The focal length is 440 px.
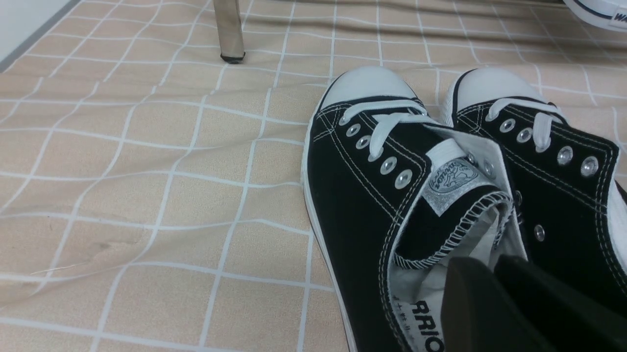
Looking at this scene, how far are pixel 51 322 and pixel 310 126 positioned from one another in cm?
18.6

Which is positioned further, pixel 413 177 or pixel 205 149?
pixel 205 149

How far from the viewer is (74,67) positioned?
1.293ft

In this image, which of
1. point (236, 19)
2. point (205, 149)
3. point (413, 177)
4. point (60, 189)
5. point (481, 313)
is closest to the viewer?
point (481, 313)

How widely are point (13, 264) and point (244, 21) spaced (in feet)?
1.078

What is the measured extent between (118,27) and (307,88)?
0.220m

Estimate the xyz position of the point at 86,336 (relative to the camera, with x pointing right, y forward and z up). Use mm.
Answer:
(-112, 218, -76)

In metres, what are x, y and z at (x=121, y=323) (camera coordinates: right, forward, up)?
(-0.098, 0.224, -0.072)

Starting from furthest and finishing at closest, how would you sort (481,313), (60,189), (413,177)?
(60,189), (413,177), (481,313)

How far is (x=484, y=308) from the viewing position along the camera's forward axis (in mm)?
92

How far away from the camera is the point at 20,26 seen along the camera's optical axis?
0.433 m

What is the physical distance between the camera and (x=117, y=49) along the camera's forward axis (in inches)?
16.52

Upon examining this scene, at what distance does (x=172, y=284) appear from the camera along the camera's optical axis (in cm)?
24.1

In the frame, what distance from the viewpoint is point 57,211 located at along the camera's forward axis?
0.897 ft

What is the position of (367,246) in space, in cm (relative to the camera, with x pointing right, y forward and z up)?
(2.2, 19.4, -2.9)

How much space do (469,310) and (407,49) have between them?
393 mm

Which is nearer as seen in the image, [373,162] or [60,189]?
[373,162]

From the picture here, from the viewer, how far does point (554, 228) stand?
21.5 centimetres

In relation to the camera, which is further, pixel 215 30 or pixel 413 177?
pixel 215 30

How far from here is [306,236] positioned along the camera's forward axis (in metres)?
0.269

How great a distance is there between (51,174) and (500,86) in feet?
1.010

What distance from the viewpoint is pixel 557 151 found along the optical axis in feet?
0.734

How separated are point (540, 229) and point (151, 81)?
0.319m
